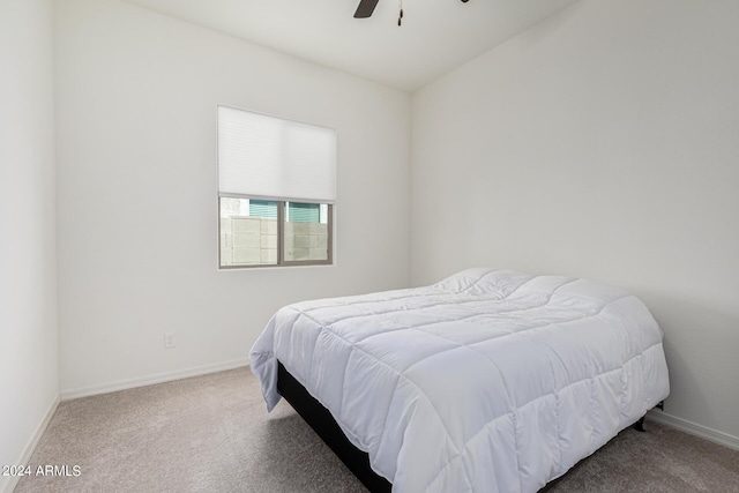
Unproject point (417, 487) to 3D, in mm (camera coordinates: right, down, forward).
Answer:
(140, 706, 1006)

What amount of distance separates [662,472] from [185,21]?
169 inches

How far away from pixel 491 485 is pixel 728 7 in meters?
2.77

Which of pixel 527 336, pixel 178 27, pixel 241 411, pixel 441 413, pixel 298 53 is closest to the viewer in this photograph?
pixel 441 413

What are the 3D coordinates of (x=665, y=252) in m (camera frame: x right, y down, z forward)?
(1.86, 0.04, 2.15)

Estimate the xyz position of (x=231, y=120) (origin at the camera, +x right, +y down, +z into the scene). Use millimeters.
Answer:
(-1214, -1107, 3025)

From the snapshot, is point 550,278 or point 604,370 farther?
point 550,278

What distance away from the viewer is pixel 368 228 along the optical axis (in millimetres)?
3854

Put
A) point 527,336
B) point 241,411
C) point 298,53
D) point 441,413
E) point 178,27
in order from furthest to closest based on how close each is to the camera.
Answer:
point 298,53 → point 178,27 → point 241,411 → point 527,336 → point 441,413

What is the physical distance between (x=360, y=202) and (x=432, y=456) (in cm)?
299

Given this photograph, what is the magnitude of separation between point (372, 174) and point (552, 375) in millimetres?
2913

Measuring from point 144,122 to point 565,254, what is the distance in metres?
3.40

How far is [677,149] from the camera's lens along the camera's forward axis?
6.91ft

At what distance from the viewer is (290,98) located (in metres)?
3.30

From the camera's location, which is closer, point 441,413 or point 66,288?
point 441,413

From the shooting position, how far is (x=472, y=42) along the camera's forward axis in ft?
10.1

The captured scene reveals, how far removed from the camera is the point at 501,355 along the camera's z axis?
51.9 inches

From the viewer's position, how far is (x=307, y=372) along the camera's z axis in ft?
5.70

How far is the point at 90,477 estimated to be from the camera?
162 cm

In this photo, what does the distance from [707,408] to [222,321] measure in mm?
3430

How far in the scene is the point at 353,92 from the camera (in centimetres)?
369

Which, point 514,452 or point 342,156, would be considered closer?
point 514,452

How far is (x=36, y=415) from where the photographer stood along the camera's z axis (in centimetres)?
193
